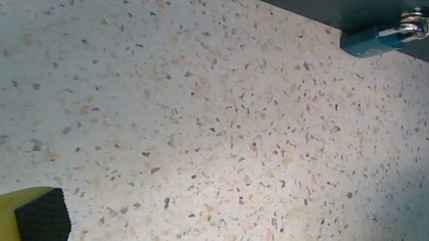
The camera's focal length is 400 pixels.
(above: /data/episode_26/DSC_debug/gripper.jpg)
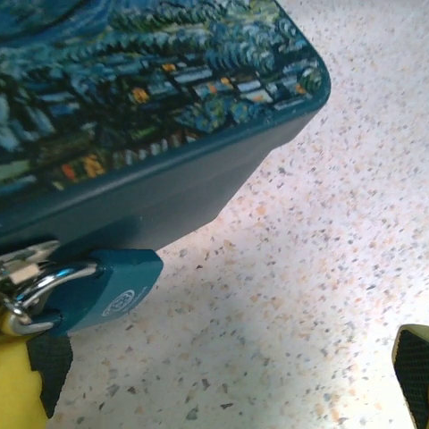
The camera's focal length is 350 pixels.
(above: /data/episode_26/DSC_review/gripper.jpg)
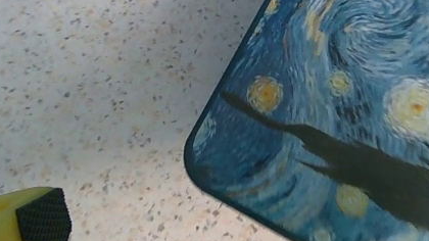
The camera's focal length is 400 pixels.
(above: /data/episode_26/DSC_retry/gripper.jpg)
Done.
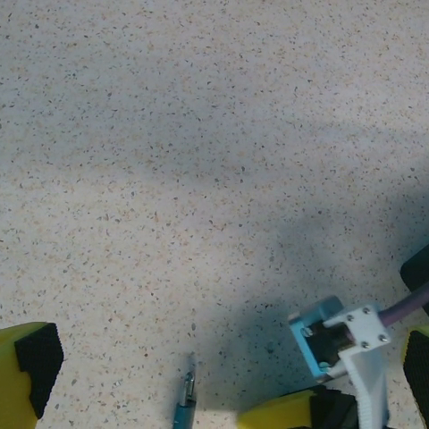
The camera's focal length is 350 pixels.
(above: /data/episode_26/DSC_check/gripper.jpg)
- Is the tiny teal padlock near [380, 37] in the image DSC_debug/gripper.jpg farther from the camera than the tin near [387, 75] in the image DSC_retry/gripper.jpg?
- Yes.
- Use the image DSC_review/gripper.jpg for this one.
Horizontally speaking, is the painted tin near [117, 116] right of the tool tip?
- No.
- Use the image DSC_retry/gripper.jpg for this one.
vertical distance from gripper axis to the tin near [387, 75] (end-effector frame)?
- Up by 3 mm.
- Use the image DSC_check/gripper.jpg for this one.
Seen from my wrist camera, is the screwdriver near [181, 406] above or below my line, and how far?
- Down by 172 mm.
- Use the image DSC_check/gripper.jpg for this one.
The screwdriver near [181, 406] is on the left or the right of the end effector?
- Left.
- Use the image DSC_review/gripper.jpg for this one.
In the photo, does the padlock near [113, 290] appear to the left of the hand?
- Yes.
